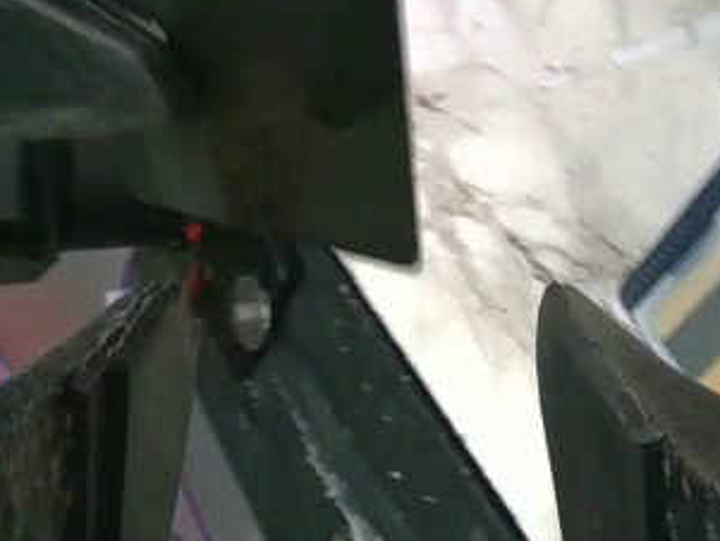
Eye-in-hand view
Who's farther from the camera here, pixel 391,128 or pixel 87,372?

pixel 391,128

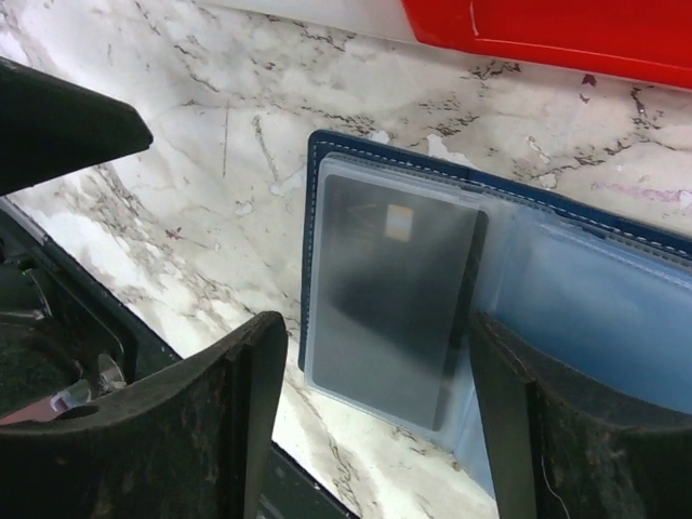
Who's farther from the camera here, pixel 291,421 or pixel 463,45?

pixel 291,421

